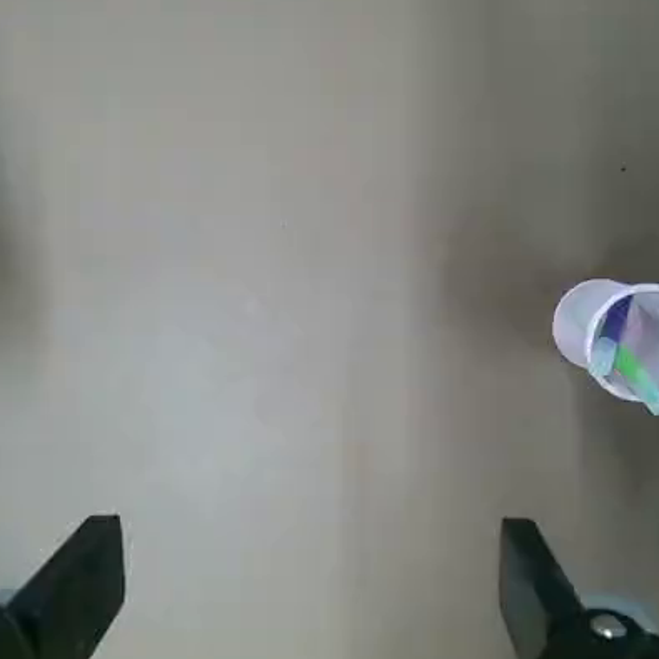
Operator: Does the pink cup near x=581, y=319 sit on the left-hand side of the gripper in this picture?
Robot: no
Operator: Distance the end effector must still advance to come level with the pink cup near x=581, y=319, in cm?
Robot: 36.3
